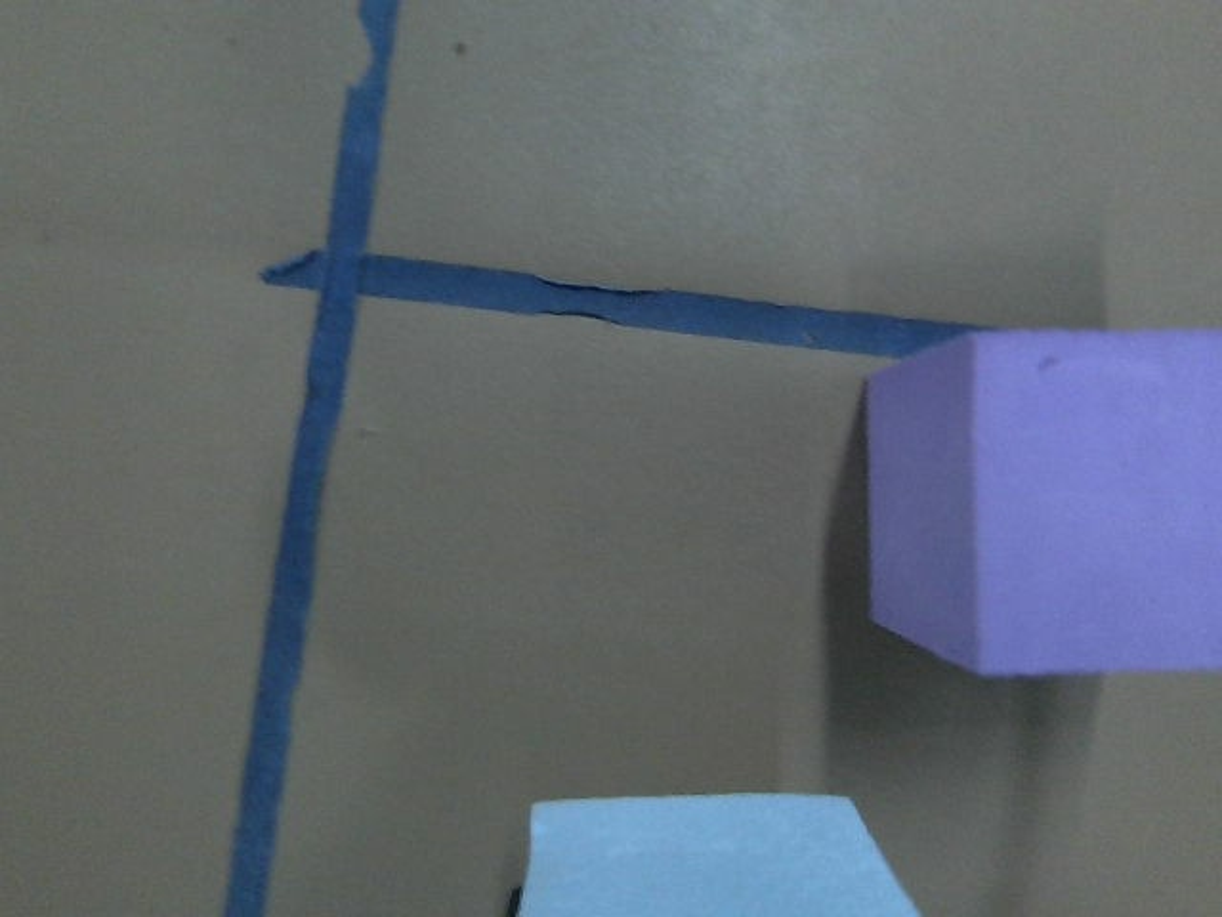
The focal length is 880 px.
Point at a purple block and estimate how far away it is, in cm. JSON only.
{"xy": [1045, 463], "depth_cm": 15.5}
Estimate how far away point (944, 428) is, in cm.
16.6
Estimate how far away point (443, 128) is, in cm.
21.2
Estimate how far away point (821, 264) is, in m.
0.214
